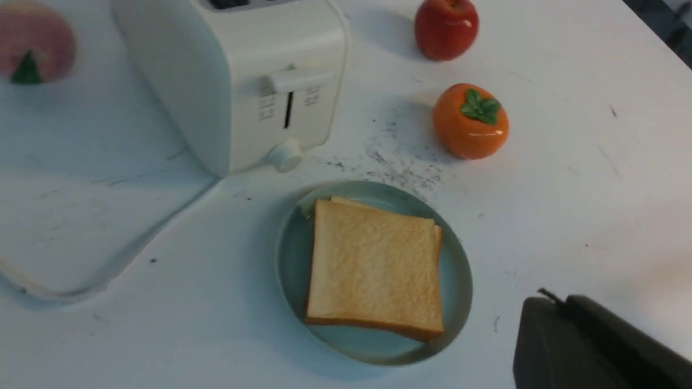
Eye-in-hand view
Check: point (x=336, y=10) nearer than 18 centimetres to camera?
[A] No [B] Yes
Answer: [A] No
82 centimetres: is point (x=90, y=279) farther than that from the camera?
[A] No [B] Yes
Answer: [A] No
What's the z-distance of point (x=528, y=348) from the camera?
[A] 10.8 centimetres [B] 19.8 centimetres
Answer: [A] 10.8 centimetres
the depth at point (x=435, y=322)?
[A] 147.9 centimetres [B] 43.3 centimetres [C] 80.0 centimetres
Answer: [B] 43.3 centimetres
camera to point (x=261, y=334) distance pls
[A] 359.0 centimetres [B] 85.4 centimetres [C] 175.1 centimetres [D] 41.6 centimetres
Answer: [D] 41.6 centimetres
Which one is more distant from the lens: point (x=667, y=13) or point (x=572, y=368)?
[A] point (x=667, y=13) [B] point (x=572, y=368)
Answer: [A] point (x=667, y=13)
